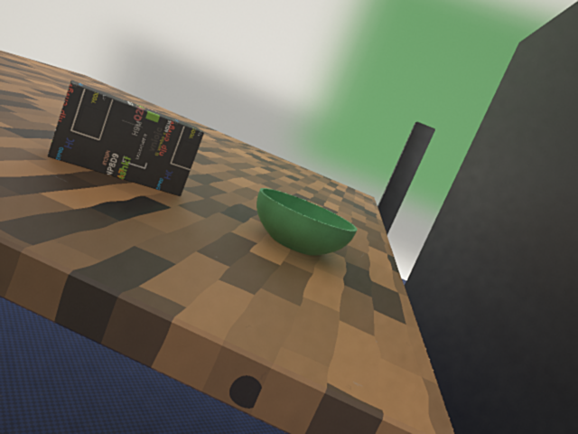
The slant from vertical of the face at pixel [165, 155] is 0°.
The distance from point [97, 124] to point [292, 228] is 7.7 in.
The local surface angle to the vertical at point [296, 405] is 0°.
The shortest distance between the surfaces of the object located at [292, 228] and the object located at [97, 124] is 2.8 in.
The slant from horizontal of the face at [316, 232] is 77°.
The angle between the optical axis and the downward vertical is 80°.
